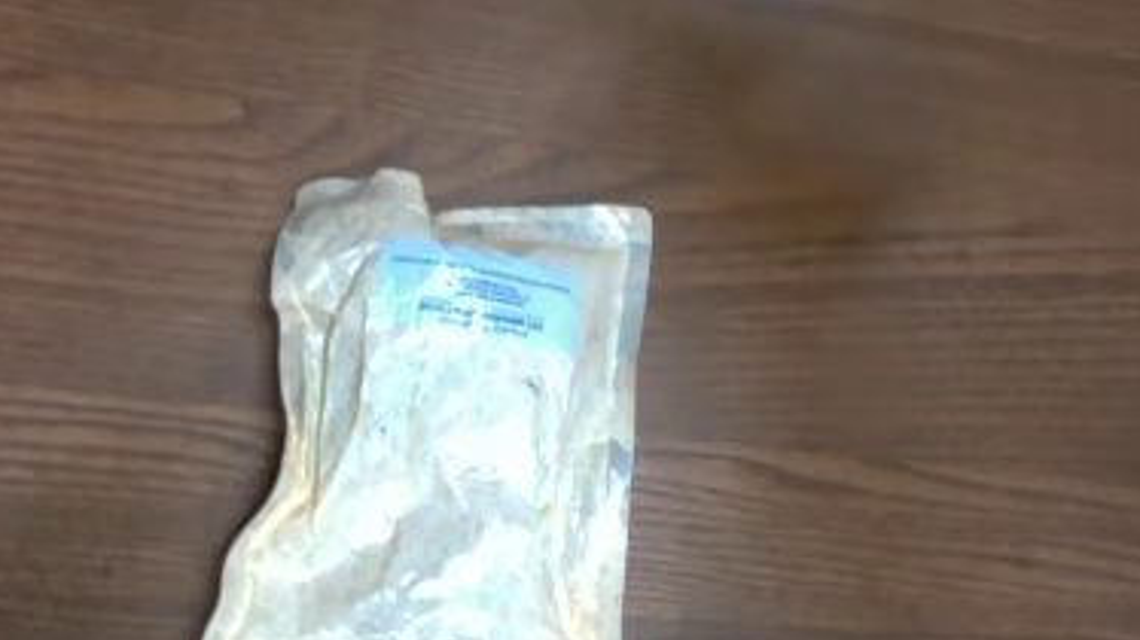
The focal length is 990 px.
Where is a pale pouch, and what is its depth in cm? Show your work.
Location: (446, 492)
Edge pixels: (278, 475), (628, 495)
Apparent size = √((628 - 278)² + (495 - 475)²) = 351 px
Real size ≈ 13.1 cm
Depth = focal length · real size / apparent size = 990 · 13.1 / 351 = 36.9 cm
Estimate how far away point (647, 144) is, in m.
0.427
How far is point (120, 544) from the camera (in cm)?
35.3
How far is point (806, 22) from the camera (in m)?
0.456
